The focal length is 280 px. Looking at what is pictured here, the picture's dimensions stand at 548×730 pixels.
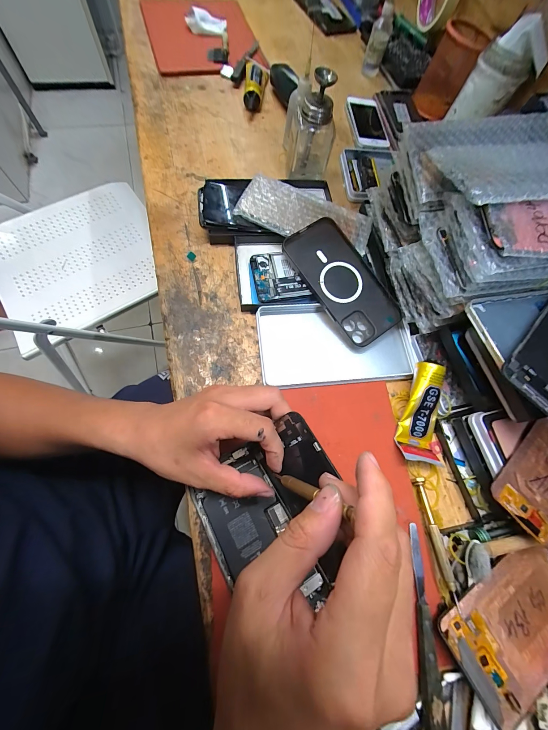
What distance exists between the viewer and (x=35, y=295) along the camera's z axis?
629 mm

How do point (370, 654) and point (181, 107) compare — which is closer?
point (370, 654)

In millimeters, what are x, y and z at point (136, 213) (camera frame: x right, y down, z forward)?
(-352, -387, 708)

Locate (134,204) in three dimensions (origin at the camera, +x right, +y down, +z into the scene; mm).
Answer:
(-363, -419, 721)

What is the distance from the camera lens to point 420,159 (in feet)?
0.904

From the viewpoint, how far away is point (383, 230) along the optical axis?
34.0 cm

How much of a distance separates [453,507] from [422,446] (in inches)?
2.57

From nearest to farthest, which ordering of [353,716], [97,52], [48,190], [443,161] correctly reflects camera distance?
[353,716]
[443,161]
[48,190]
[97,52]

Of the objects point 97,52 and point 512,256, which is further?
point 97,52

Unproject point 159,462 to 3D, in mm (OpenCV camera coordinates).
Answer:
(-93, 79, 226)

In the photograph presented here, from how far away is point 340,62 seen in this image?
1.760 ft

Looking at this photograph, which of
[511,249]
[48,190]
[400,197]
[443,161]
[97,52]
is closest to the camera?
[511,249]

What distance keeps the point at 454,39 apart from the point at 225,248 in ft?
1.596

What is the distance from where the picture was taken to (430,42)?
476 millimetres

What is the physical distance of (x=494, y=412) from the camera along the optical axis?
0.909ft

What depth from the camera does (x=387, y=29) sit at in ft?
1.468

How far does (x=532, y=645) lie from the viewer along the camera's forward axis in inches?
9.01

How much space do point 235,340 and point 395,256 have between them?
0.724 feet

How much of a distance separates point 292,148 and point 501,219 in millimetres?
293

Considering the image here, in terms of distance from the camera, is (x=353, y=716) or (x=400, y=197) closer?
(x=353, y=716)

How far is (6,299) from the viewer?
61.2 centimetres

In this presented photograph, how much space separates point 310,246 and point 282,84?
13.12 inches

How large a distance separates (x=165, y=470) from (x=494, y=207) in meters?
0.348
